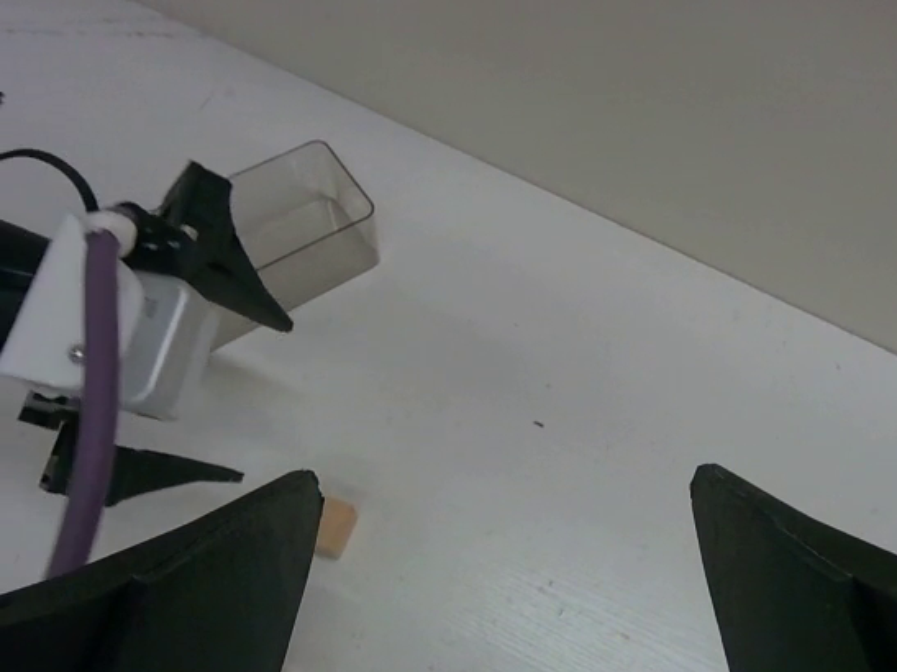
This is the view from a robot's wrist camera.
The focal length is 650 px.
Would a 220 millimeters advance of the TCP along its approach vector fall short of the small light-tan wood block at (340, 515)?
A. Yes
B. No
B
